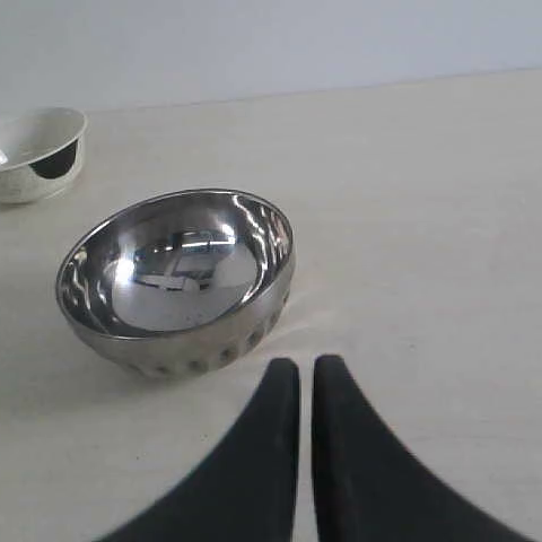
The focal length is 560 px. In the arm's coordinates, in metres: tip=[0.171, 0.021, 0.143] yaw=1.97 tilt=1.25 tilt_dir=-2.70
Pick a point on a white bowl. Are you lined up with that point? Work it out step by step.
White bowl: pixel (12, 168)
Spot straight below the gripper: below the image
Offset right in the image ≈ -0.258 m
Offset up in the image ≈ 0.338 m
Image right, in the arm's axes = (cos(yaw), sin(yaw)) = (cos(1.97), sin(1.97)) = (-0.389, 0.921)
Image up, in the arm's axes = (-sin(yaw), cos(yaw)) = (-0.921, -0.389)
Move = offset right × image right + offset up × image up = -0.258 × (-0.389, 0.921) + 0.338 × (-0.921, -0.389) = (-0.211, -0.369) m
Goal = tip + move = (0.171, 0.021) + (-0.211, -0.369) = (-0.040, -0.348) m
Length of the move = √((-0.211)² + (-0.369)²) = 0.425 m
Lined up (within 0.02 m)? 0.425 ≥ 0.02, so no
